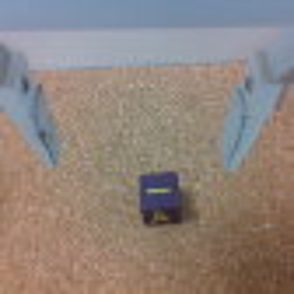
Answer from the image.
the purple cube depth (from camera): 31.4 cm
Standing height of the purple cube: 3.6 cm
